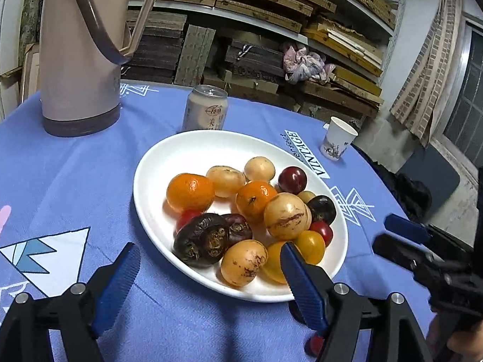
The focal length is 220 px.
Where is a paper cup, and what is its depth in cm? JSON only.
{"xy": [336, 140], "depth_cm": 41.0}
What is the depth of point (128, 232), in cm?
20.1
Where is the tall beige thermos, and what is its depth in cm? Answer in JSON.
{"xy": [83, 39], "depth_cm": 20.7}
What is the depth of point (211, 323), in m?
0.154
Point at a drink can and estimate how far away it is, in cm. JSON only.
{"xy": [207, 108], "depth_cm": 29.9}
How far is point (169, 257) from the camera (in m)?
0.153
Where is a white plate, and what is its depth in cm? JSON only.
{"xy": [174, 156], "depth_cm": 27.6}
